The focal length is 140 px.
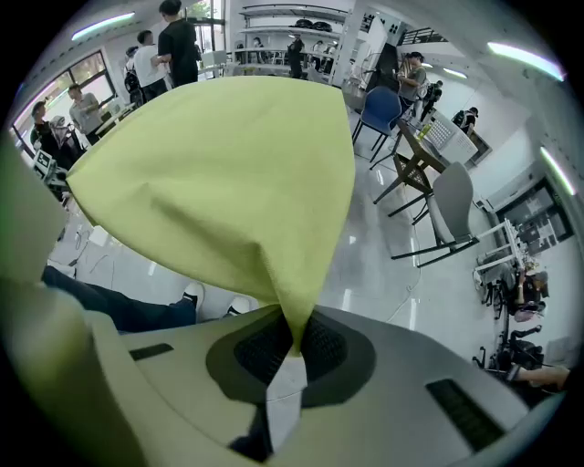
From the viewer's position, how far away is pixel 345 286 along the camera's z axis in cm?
104.9

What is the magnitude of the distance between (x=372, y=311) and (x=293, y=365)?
0.76m

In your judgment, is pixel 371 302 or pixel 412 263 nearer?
pixel 371 302

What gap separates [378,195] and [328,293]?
1.30 meters

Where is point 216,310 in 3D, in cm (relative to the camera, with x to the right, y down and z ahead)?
(-56.9, 55.2, 87.9)

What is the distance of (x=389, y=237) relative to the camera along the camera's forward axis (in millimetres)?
1294

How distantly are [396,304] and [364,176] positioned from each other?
4.959 ft

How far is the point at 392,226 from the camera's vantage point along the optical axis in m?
1.36

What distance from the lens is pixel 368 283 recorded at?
108.4 centimetres

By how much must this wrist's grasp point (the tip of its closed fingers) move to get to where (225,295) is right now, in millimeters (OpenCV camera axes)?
(-501, 396, 827)

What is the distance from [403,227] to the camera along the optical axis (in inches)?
54.49

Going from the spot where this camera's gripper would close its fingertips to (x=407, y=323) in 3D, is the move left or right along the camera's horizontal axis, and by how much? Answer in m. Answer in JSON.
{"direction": "right", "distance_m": 1.093}

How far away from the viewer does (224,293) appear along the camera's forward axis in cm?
94.0

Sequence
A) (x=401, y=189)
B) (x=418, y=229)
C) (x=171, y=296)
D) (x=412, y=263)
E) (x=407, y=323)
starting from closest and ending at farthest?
(x=171, y=296), (x=407, y=323), (x=412, y=263), (x=418, y=229), (x=401, y=189)

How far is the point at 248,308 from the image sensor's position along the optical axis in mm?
875

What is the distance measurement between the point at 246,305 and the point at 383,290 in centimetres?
114.9

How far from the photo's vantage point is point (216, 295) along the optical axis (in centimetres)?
92.1

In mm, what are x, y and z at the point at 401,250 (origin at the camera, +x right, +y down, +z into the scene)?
(1139, 152, 1259)

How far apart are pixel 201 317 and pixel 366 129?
3885 millimetres

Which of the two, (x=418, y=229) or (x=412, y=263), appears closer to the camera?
(x=412, y=263)

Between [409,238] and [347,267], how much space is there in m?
0.95

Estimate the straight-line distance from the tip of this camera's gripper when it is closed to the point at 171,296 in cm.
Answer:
129.4

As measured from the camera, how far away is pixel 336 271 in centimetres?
108.8

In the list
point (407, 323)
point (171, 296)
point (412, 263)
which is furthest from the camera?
point (412, 263)

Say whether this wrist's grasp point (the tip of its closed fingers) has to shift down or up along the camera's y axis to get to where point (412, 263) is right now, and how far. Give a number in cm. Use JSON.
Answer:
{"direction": "down", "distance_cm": 24.1}

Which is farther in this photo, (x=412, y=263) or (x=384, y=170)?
(x=384, y=170)

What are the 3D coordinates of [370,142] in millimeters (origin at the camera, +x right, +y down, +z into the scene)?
(1365, -1675, 2030)
